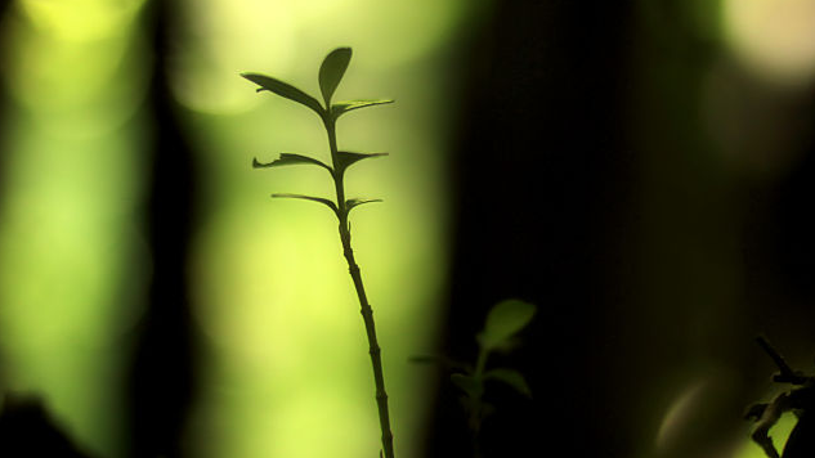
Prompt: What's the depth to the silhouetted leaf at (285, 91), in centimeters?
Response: 12.6 centimeters.

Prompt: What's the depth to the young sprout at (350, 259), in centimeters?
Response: 12.4 centimeters.

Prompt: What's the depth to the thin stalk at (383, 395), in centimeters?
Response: 12.5 centimeters.

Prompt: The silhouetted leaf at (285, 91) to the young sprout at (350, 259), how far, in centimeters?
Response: 3.2 centimeters.

